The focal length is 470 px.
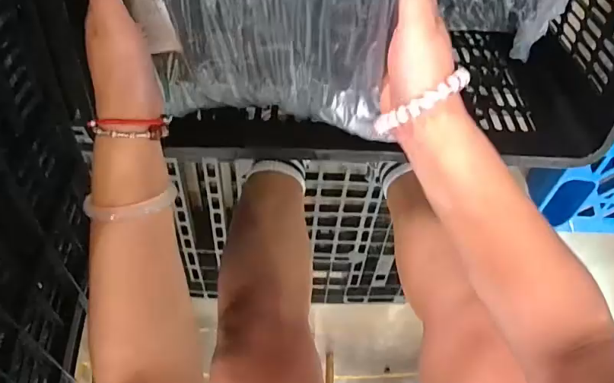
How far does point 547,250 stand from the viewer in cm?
27.7

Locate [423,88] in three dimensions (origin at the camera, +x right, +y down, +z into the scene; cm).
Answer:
(6.6, -5.8, 25.6)

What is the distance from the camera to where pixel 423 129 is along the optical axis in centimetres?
27.2

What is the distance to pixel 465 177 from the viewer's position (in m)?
0.275

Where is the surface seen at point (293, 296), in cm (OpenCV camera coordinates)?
(-1.5, 11.3, 49.8)

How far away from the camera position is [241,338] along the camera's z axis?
439 millimetres

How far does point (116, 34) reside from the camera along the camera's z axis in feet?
0.838

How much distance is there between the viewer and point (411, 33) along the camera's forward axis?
25.4 cm

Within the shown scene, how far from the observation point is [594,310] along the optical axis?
0.881 ft

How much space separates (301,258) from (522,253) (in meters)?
0.314

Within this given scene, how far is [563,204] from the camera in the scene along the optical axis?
1.007 metres

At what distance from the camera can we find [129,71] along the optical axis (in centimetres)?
26.4

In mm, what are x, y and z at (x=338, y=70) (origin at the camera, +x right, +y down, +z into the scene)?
(20, -79, 300)
